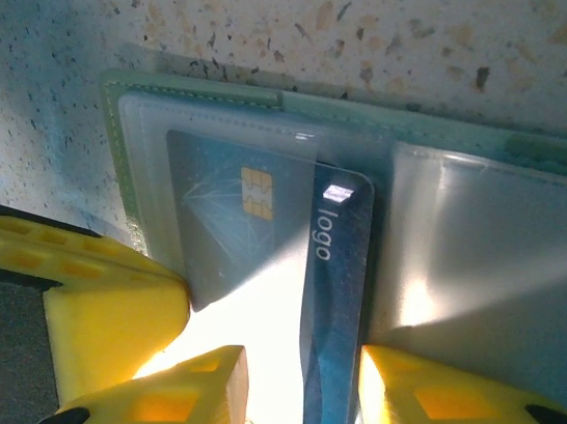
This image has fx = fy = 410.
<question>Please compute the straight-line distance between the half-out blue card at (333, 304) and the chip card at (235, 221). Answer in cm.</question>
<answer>3.1 cm</answer>
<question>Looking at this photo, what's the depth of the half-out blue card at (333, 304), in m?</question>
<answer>0.089 m</answer>
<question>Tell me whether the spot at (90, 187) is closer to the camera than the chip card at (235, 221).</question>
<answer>nope</answer>
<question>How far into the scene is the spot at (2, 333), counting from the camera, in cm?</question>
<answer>8.6 cm</answer>
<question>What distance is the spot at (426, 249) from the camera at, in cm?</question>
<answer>7.3 cm</answer>
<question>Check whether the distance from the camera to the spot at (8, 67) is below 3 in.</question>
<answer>nope</answer>
